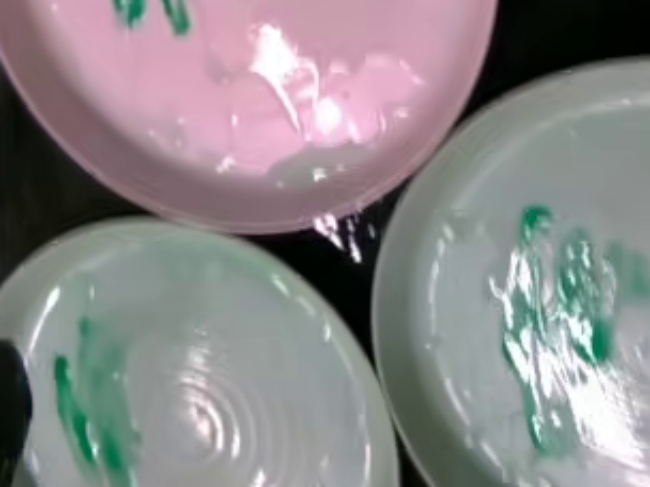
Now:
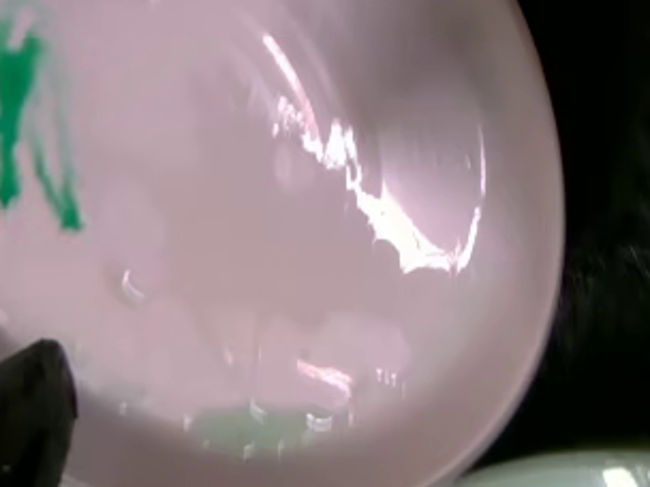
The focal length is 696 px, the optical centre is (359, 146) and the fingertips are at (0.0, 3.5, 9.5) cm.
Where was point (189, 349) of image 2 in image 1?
[265, 108]
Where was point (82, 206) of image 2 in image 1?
[191, 10]
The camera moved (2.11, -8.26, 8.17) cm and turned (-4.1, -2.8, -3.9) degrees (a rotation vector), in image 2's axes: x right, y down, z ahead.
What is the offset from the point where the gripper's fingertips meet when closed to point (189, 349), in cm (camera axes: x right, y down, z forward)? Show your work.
Same point in image 1: (265, 108)
Lens distortion: small
With the camera's turn undone = (265, 108) rotated by (4.1, 2.8, 3.9) degrees = (303, 53)
Disparity in y = 53 - 349 = -296 px
Pixels from centre = 53 - 146 = -93 px
Depth = (focal length * move down - pixels from centre * move ahead) / disparity = (696 * (-8.26) - (-93) * 8.17) / (-296) = (-5748.96 - (-759.81)) / (-296) = -4989.15 / (-296) = 16.9 cm
Right of the camera = (x - centre x) * depth / focal length = (189 - 359) * 16.9 / 696 = -4.1 cm
Down from the camera = (y - centre y) * depth / focal length = (349 - 146) * 16.9 / 696 = 4.9 cm
Offset = (right, down, depth) - fingertips = (-4.1, 4.9, 16.9) - (0.0, 3.5, 9.5) = (-4.1, 1.4, 7.4) cm
Would closing now pinch that exact spot? no
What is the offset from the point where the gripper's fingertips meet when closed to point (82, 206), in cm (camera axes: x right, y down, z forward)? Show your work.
Same point in image 1: (191, 10)
Lens distortion: small
With the camera's turn undone = (191, 10) rotated by (4.1, 2.8, 3.9) degrees = (235, -51)
Disparity in y = -51 - 206 = -257 px
Pixels from centre = -51 - 146 = -197 px
Depth = (focal length * move down - pixels from centre * move ahead) / disparity = (696 * (-8.26) - (-197) * 8.17) / (-257) = (-5748.96 - (-1609.49)) / (-257) = -4139.47 / (-257) = 16.1 cm
Right of the camera = (x - centre x) * depth / focal length = (82 - 359) * 16.1 / 696 = -6.4 cm
Down from the camera = (y - centre y) * depth / focal length = (206 - 146) * 16.1 / 696 = 1.4 cm
Offset = (right, down, depth) - fingertips = (-6.4, 1.4, 16.1) - (0.0, 3.5, 9.5) = (-6.4, -2.1, 6.6) cm
Would closing now pinch that exact spot? no
